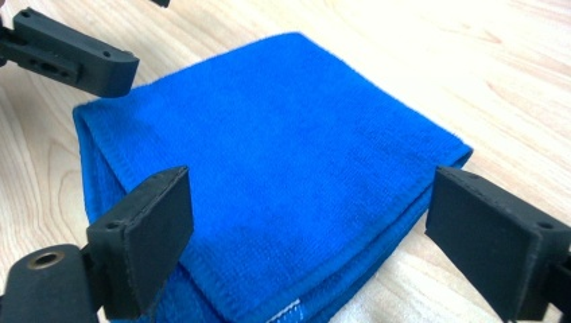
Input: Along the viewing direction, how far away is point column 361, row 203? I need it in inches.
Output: 5.1 in or so.
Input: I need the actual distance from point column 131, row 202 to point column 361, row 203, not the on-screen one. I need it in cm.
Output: Roughly 9.3 cm.
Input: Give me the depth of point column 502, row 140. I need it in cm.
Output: About 16.6 cm.
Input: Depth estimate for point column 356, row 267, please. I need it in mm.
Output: Approximately 116 mm.
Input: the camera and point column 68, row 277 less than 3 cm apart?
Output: No
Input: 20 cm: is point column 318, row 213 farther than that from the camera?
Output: No
